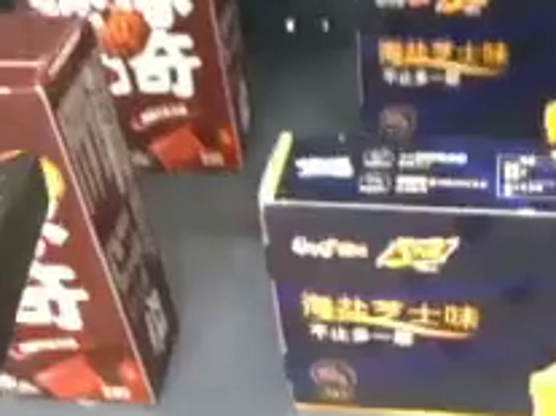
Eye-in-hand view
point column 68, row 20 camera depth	25.8 centimetres
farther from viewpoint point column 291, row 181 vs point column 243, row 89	Point column 243, row 89
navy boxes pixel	column 519, row 293
